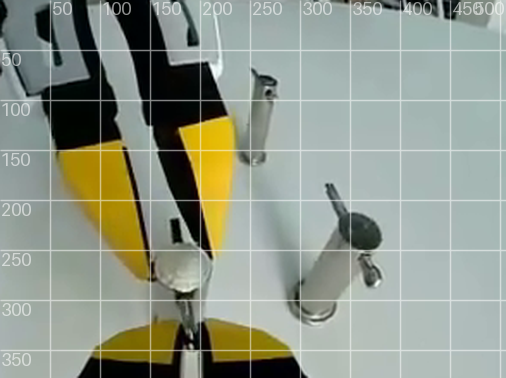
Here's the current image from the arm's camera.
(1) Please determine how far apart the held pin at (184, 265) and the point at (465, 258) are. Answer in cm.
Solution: 20.5
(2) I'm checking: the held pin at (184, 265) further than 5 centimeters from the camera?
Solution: yes
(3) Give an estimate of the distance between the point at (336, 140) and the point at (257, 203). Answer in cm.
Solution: 9.9
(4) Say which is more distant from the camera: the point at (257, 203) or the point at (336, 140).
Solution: point at (336, 140)
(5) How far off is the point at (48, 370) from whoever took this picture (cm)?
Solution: 13.4
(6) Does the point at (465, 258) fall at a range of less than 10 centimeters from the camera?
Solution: no
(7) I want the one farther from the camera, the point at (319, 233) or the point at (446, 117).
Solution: point at (446, 117)
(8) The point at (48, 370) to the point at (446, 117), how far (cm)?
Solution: 40.0
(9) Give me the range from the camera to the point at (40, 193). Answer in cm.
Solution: 20.2
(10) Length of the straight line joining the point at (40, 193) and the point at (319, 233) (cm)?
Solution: 17.5
